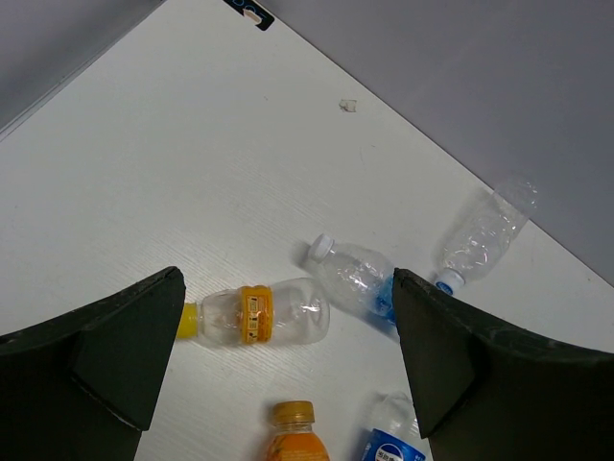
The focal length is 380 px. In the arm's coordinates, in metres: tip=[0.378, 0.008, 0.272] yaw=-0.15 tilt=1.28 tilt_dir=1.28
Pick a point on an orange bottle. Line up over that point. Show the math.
Orange bottle: pixel (295, 442)
Going straight down, the gripper lands at: (193, 332)
Error right in the image ≈ 0.096 m
Error up in the image ≈ -0.093 m
Image right, in the arm's axes = (cos(yaw), sin(yaw)) = (cos(-0.15), sin(-0.15)) = (0.989, -0.149)
Image up, in the arm's axes = (-sin(yaw), cos(yaw)) = (0.149, 0.989)
Move = error right · image right + error up · image up = 0.096 · (0.989, -0.149) + (-0.093) · (0.149, 0.989) = (0.081, -0.106) m
Target = tip + move = (0.378, 0.008) + (0.081, -0.106) = (0.459, -0.098) m
Distance to move = √(0.081² + (-0.106)²) = 0.133 m
Lined up before the move (within 0.02 m)? 0.133 ≥ 0.02, so no
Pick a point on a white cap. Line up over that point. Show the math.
White cap: pixel (322, 244)
Going straight down, the gripper lands at: (193, 332)
Error right in the image ≈ 0.124 m
Error up in the image ≈ 0.097 m
Image right, in the arm's axes = (cos(yaw), sin(yaw)) = (cos(-0.15), sin(-0.15)) = (0.989, -0.149)
Image up, in the arm's axes = (-sin(yaw), cos(yaw)) = (0.149, 0.989)
Move = error right · image right + error up · image up = 0.124 · (0.989, -0.149) + 0.097 · (0.149, 0.989) = (0.137, 0.077) m
Target = tip + move = (0.378, 0.008) + (0.137, 0.077) = (0.515, 0.085) m
Distance to move = √(0.137² + 0.077²) = 0.157 m
Lined up before the move (within 0.02 m)? 0.157 ≥ 0.02, so no
